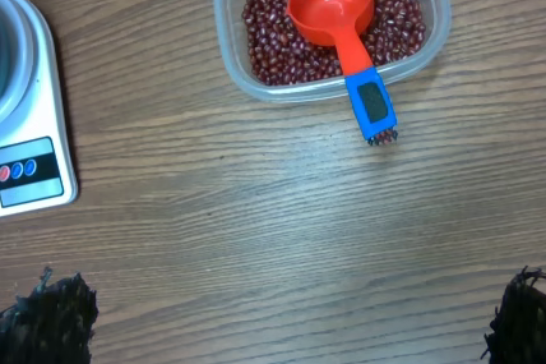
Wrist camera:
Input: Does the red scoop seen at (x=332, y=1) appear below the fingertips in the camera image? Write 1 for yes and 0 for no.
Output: 0.
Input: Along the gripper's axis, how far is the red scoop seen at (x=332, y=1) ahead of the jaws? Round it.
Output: ~28 centimetres.
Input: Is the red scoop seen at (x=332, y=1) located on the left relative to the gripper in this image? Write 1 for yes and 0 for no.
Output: 0
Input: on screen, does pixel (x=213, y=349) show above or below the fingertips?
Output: Below.
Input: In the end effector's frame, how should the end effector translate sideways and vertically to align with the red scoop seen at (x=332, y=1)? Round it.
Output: Right 2 centimetres, up 4 centimetres.
